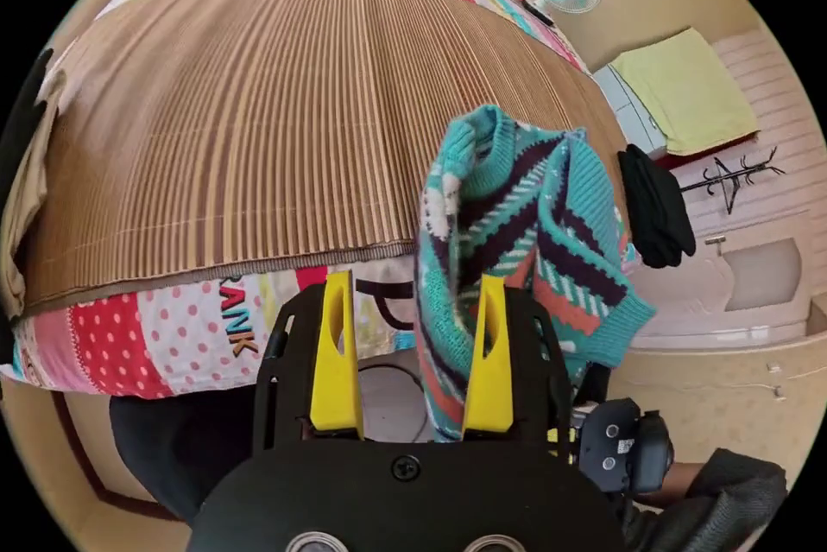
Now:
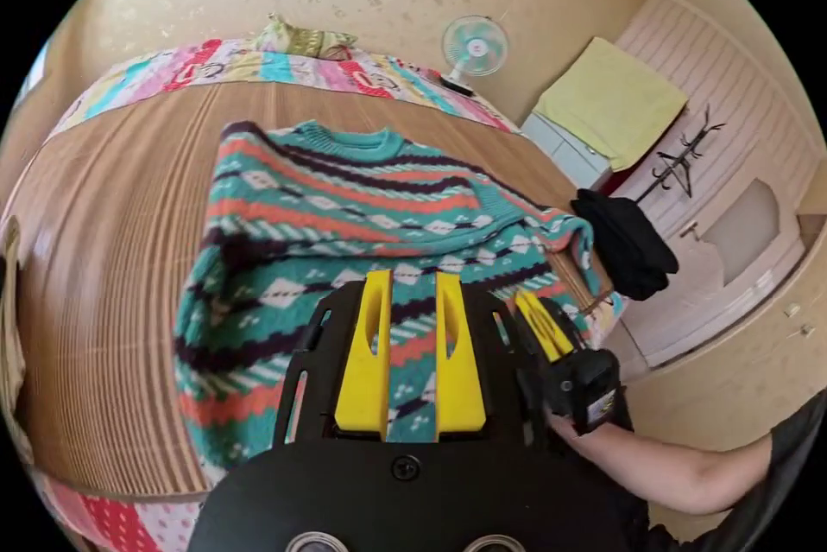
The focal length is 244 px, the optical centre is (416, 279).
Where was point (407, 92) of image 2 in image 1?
[488, 2]
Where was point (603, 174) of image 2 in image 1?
[657, 150]
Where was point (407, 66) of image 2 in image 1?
out of view
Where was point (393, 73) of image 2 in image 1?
out of view
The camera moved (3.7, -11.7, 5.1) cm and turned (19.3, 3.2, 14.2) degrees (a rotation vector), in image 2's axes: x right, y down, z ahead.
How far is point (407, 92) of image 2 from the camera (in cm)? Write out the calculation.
In image 1: (488, 2)
Lens distortion: too large to triangulate
Depth ≈ 94.3 cm
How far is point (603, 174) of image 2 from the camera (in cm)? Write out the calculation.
In image 1: (657, 150)
Lens distortion: too large to triangulate
Depth ≈ 171.1 cm
